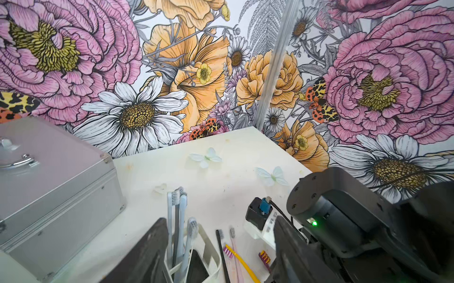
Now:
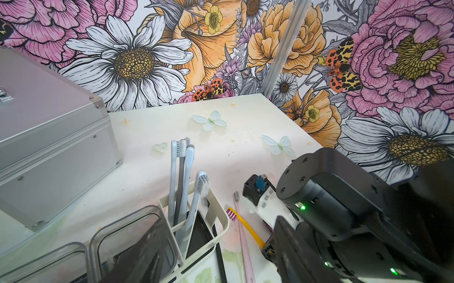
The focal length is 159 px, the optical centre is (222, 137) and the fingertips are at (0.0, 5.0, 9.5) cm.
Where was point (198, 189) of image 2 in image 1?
[189, 234]
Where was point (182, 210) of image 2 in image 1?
[179, 253]
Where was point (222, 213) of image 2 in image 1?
[215, 252]
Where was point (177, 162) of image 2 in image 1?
[173, 209]
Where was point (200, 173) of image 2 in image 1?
[190, 220]
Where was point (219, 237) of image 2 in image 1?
[212, 277]
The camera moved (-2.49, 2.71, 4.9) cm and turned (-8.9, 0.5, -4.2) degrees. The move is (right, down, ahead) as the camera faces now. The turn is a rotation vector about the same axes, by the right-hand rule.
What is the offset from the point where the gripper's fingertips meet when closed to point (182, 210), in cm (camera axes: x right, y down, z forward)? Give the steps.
Same point in image 1: (179, 253)
Lens distortion: small
Without the rotation = (179, 253) rotated by (8.9, -0.5, 4.2) degrees = (175, 216)
Shift in x = 175 − 182 = -7 px, too small to triangulate
Depth by eye ≈ 21.1 cm
Right of the camera ≈ -5.2 cm
Down from the camera ≈ 9.2 cm
Offset = (right, down, depth) − fingertips = (-5.2, 9.2, 21.1) − (0.0, 5.0, 9.5) = (-5.2, 4.2, 11.6) cm
Between the fingers? no
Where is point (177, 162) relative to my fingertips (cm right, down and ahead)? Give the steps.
Same point in image 1: (173, 209)
Lens distortion: small, but non-square pixels can throw off triangulation
Depth by eye ≈ 20.5 cm
Right of the camera = (x − centre x) × depth ÷ focal length = (177 − 222) × 20.5 ÷ 159 = -5.8 cm
Down from the camera = (y − centre y) × depth ÷ focal length = (162 − 137) × 20.5 ÷ 159 = 3.2 cm
Offset = (right, down, depth) − fingertips = (-5.8, 3.2, 20.5) − (0.0, 5.0, 9.5) = (-5.8, -1.8, 11.0) cm
Between the fingers? no
